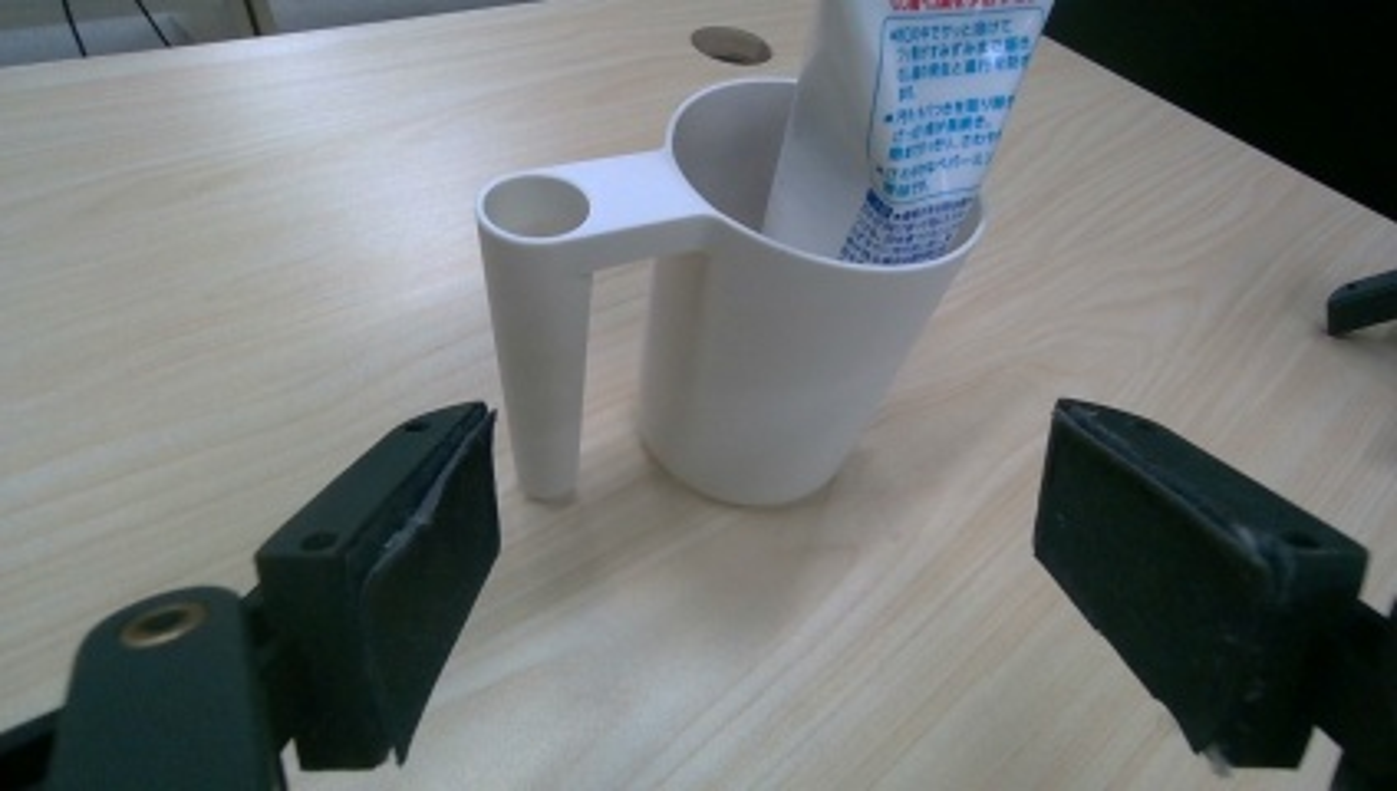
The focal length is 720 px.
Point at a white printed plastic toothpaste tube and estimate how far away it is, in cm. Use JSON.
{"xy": [917, 60], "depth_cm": 12.9}
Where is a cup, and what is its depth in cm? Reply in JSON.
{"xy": [782, 327], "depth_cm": 15.4}
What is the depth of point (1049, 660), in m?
0.200
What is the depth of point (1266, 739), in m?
0.067
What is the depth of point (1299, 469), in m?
0.267
